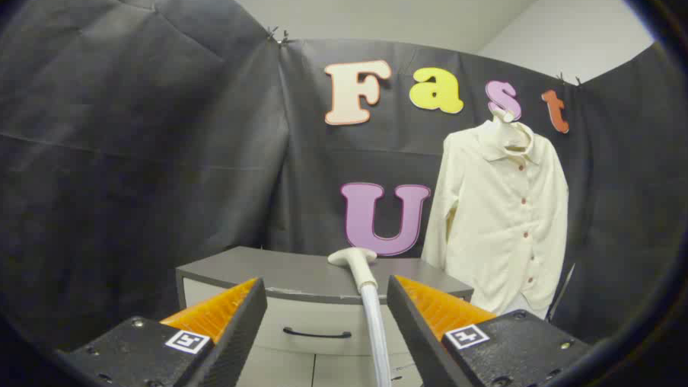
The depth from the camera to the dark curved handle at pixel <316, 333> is 13.7 in.
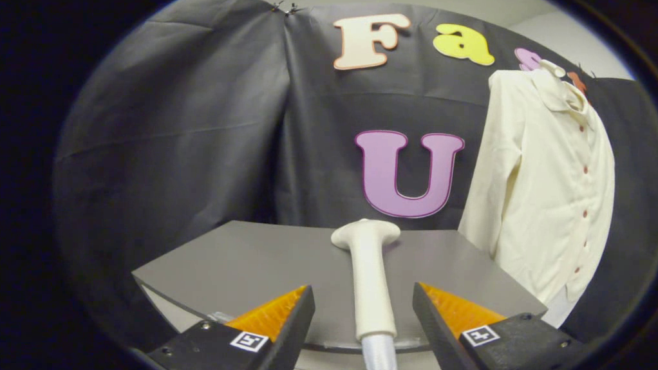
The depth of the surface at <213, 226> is 17.0 in.
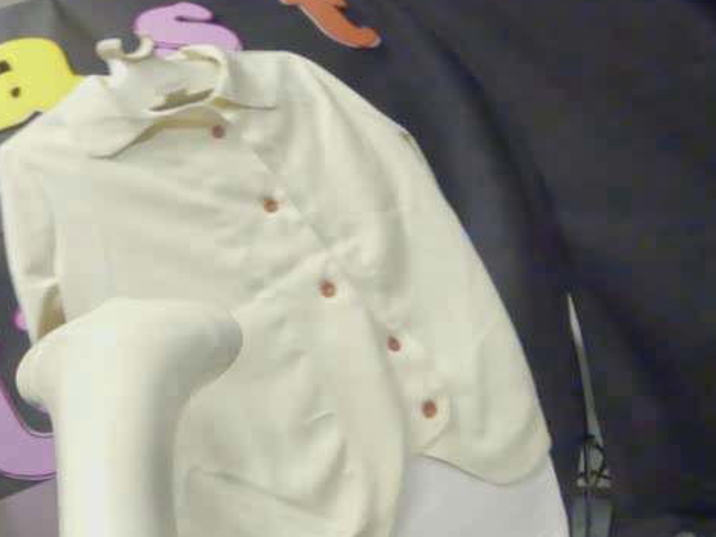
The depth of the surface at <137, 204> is 16.3 in.
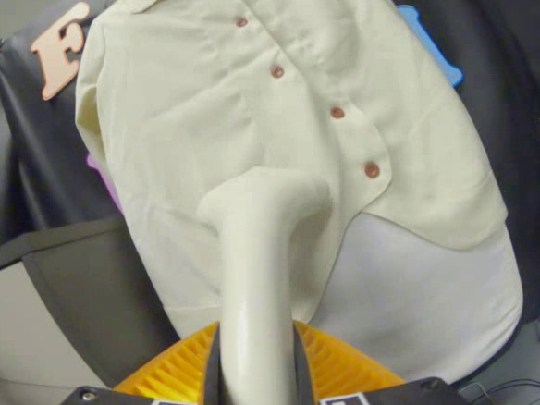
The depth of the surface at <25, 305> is 6.8 in.
